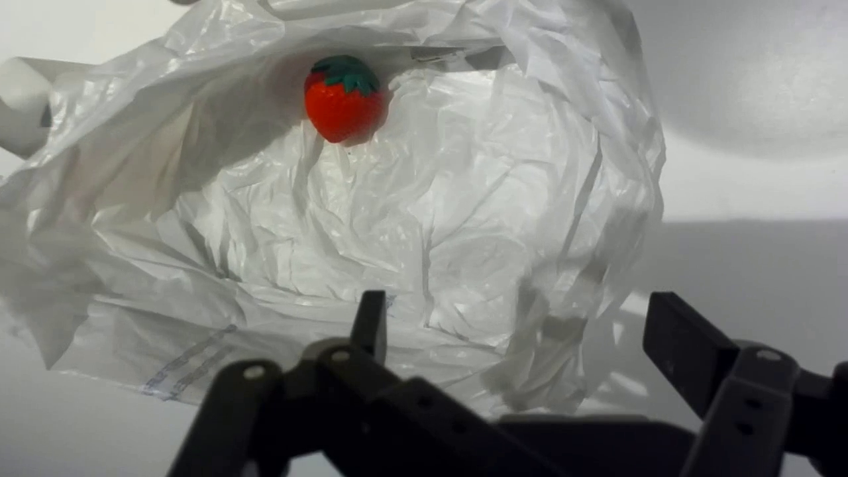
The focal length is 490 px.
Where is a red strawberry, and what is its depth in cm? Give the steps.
Position in the image: (342, 106)
Edges: (331, 56), (353, 138)
Apparent size = sqrt((353 - 331)^2 + (138 - 56)^2) = 85 px
Physical size: about 4.7 cm
Distance = focal length * physical size / apparent size = 490 * 4.7 / 85 = 27.1 cm
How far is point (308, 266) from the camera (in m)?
0.338
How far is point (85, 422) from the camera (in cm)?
46.0
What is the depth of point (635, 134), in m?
0.231
